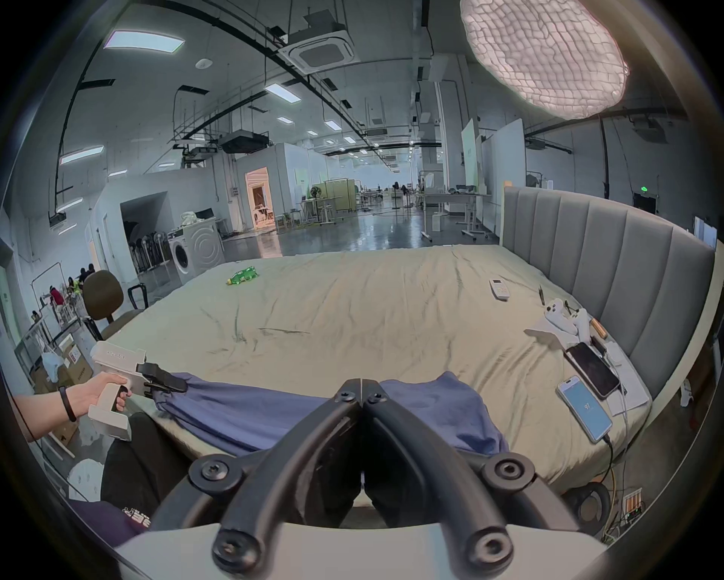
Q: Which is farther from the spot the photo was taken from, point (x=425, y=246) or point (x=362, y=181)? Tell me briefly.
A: Point (x=362, y=181) is the more distant one.
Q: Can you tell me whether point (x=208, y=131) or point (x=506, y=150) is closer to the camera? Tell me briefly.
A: Point (x=506, y=150) is closer.
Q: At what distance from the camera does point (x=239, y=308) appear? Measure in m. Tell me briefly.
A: Roughly 0.70 metres from the viewpoint.
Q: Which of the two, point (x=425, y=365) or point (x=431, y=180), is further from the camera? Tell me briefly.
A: Point (x=431, y=180) is further.
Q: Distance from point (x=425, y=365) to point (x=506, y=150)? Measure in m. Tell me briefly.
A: The distance is about 3.39 metres.
